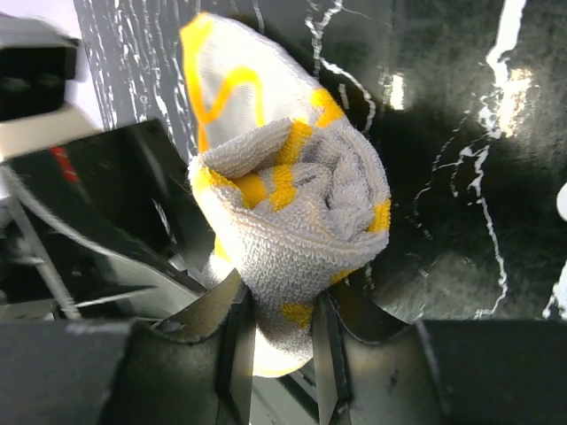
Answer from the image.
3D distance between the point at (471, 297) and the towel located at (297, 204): 8.0 cm
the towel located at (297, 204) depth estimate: 11.4 cm
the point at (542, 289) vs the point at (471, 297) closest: the point at (542, 289)
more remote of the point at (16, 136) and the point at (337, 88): the point at (16, 136)
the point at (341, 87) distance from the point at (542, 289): 11.1 cm
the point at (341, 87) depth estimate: 15.6 cm
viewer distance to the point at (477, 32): 10.7 cm
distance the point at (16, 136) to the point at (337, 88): 17.0 cm
